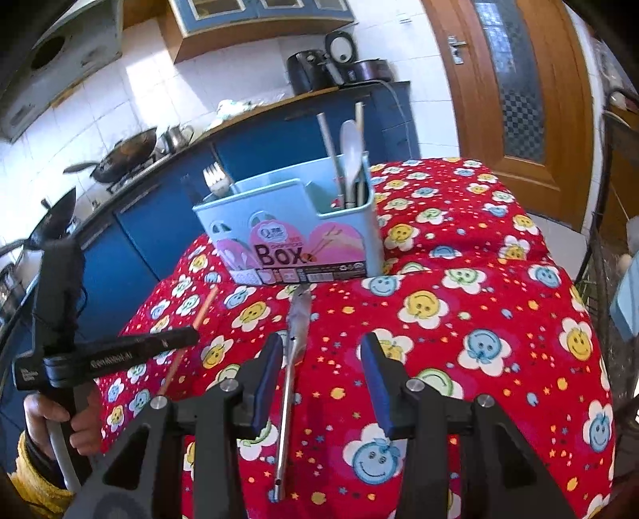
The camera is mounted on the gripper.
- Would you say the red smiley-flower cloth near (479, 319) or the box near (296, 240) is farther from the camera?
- the box
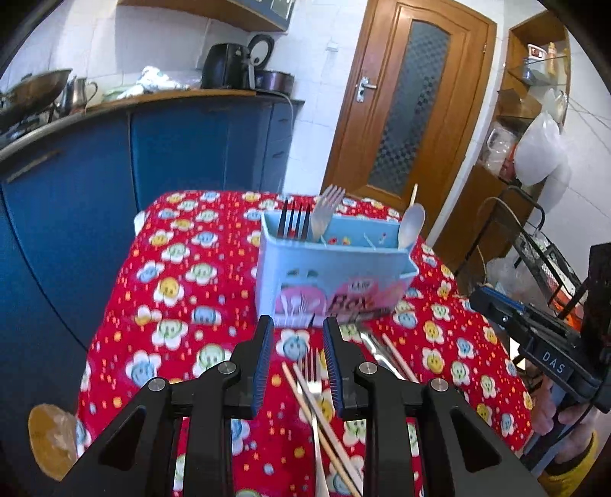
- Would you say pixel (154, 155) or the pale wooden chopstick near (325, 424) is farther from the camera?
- pixel (154, 155)
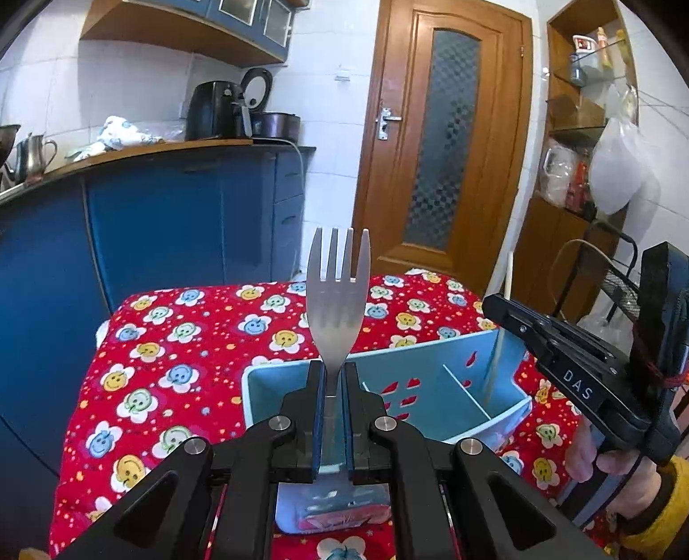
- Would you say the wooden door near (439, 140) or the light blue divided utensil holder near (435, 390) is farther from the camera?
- the wooden door
